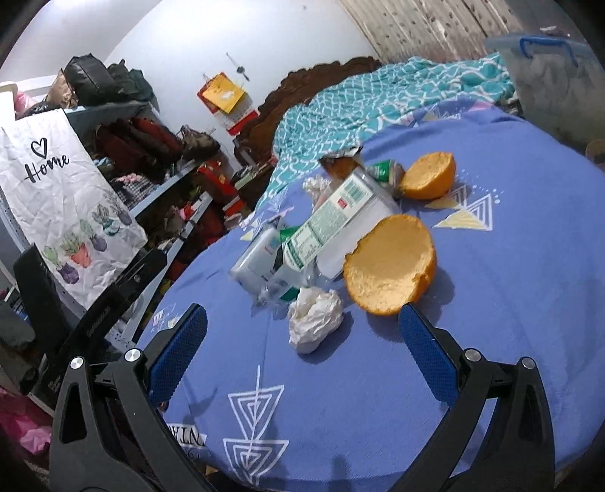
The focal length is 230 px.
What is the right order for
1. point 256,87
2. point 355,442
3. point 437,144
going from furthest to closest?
point 256,87
point 437,144
point 355,442

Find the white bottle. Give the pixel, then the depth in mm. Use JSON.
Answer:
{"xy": [257, 257], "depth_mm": 345}

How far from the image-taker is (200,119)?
2126 millimetres

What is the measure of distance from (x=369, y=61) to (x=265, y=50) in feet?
3.581

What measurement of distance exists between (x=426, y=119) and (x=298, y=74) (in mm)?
2001

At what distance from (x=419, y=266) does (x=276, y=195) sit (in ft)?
2.060

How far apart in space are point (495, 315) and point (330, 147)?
3.265ft

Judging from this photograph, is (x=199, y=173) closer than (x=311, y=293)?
No

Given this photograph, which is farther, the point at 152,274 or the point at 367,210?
the point at 367,210

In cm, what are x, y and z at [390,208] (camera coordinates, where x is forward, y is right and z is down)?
(22.3, 8.9, -3.7)

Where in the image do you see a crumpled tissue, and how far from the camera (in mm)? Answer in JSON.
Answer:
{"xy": [316, 318], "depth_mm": 221}

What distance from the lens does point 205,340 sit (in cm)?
36.9

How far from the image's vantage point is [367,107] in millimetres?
1191

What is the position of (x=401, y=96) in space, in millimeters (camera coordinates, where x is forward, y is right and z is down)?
(976, 527, -782)

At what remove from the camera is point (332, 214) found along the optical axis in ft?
0.788

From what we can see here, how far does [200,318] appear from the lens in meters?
0.101

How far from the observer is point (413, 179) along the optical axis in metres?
0.303

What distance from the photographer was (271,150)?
90.18 inches

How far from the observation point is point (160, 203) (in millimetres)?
1562
